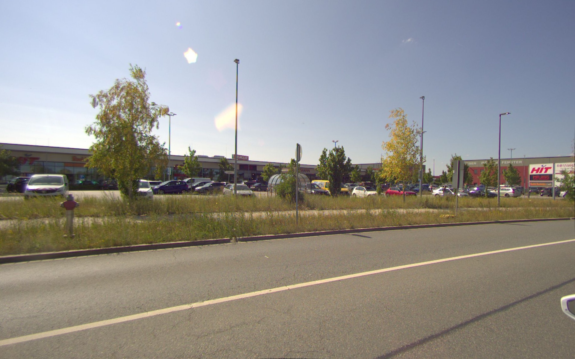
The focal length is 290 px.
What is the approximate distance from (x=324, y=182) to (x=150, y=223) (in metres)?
19.9

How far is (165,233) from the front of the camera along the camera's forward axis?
7.50m

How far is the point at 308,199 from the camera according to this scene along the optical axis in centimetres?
1673

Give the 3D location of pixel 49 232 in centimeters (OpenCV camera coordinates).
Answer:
(-534, 109, 655)

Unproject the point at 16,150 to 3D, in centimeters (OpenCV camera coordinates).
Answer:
(-4278, -476, 4612)

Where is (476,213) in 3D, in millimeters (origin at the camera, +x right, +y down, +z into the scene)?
(9081, 1496, 14315)

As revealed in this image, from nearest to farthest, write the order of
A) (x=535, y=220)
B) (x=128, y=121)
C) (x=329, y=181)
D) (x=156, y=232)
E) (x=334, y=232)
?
1. (x=156, y=232)
2. (x=334, y=232)
3. (x=128, y=121)
4. (x=535, y=220)
5. (x=329, y=181)

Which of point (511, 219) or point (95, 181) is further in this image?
point (95, 181)

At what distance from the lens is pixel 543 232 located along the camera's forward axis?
992 cm

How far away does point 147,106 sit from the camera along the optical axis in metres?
13.6

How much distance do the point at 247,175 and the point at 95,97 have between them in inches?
2274

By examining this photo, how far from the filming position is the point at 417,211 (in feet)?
49.3

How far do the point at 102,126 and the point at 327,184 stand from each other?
17865mm

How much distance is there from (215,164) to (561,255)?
67443mm

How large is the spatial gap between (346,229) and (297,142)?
11.0ft

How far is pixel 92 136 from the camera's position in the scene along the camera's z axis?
1262cm

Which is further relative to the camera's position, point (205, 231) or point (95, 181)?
point (95, 181)

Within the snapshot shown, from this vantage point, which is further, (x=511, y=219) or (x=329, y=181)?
(x=329, y=181)

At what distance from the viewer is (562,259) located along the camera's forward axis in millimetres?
6118

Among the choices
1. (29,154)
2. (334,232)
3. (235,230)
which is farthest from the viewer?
(29,154)

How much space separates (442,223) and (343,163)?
14.2 meters

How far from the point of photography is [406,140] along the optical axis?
69.3 ft

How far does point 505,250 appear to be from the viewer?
6788mm
